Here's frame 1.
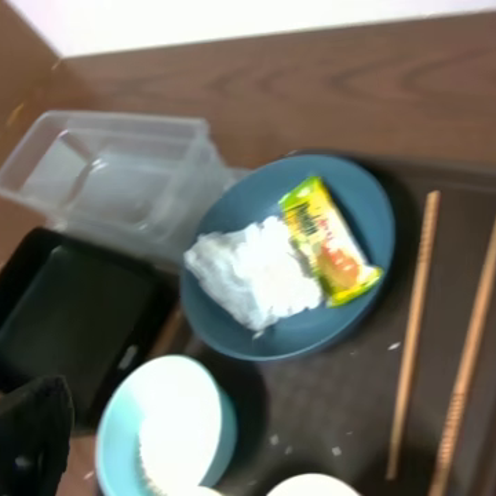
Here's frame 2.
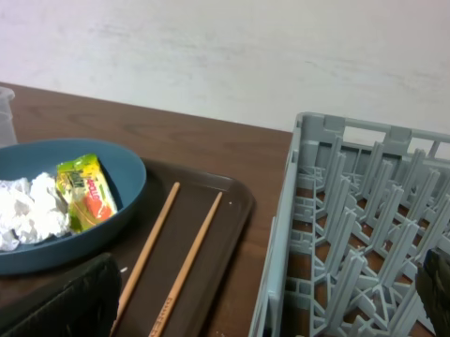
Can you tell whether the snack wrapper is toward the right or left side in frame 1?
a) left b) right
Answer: b)
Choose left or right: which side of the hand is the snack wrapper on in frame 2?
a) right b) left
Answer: b)
